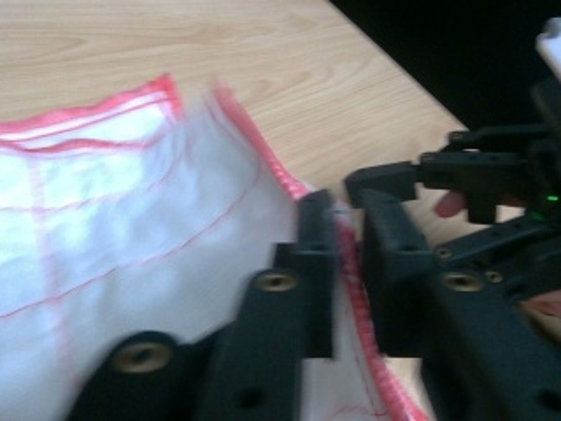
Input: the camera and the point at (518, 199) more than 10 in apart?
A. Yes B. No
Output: B
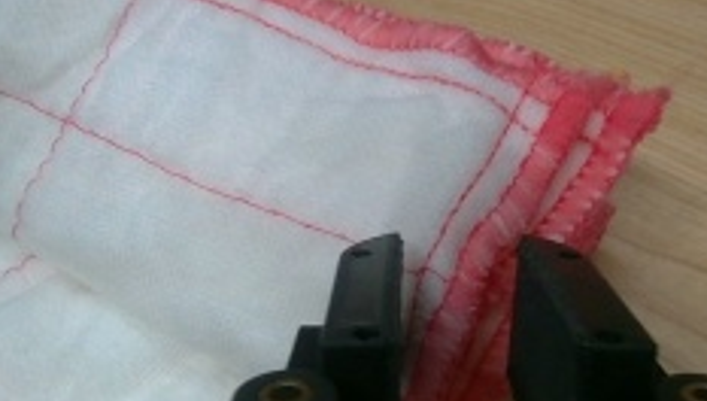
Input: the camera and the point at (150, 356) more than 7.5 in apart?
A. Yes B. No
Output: B
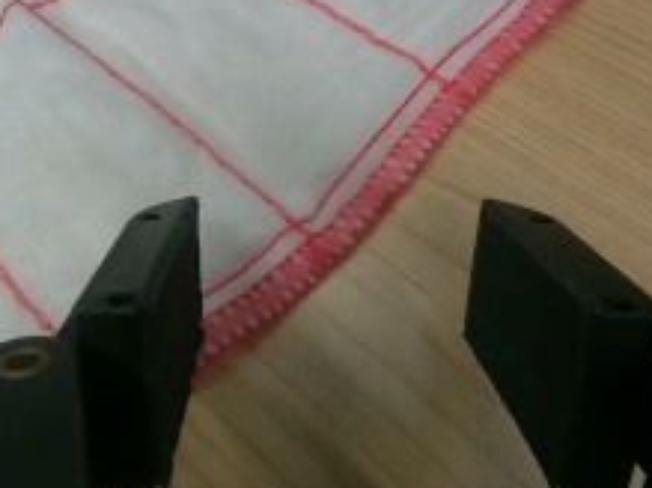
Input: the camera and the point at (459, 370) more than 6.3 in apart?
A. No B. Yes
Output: A
